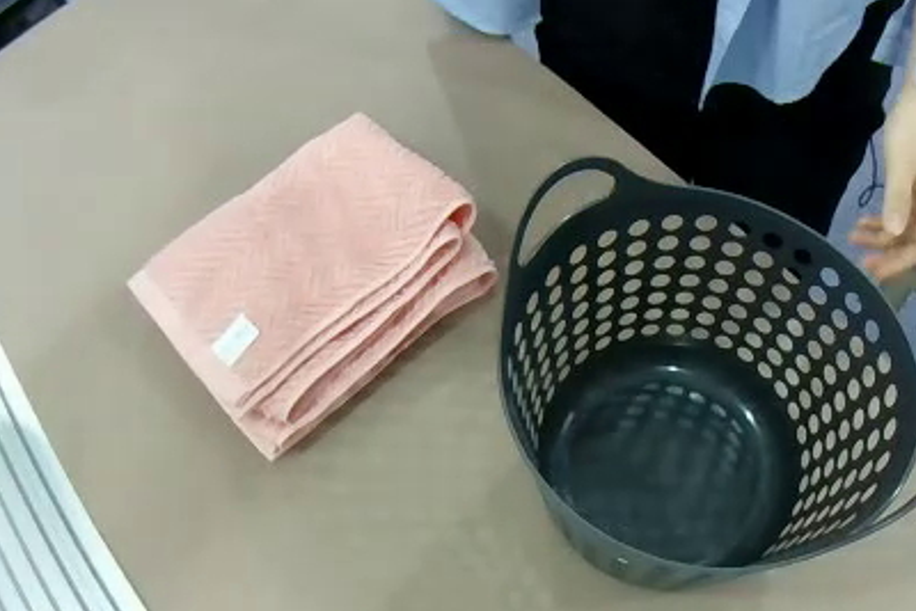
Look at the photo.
Q: Should a person facing the camera turn right to look at the basket at pixel (722, 417)?
A: no
Q: Which direction, left or right, would a camera pan that heads away from the basket at pixel (722, 417)?
A: left
